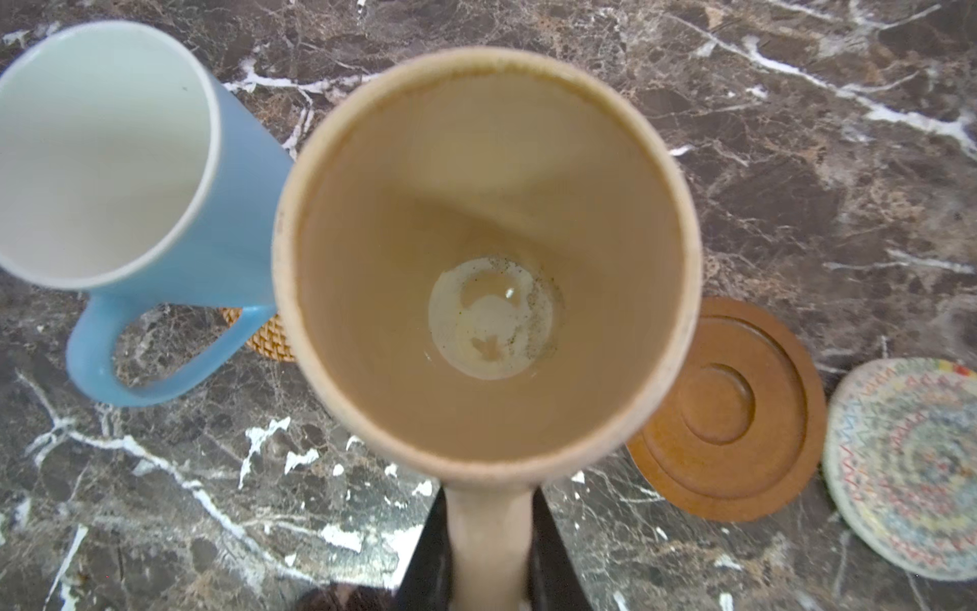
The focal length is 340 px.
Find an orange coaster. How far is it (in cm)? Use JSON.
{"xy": [727, 446], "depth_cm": 18.3}
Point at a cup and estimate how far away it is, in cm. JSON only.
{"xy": [144, 170], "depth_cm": 15.0}
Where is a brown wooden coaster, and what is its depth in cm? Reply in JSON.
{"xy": [269, 342], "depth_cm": 20.5}
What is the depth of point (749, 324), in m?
0.189
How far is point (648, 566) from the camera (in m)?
0.185
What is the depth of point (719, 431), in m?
0.186
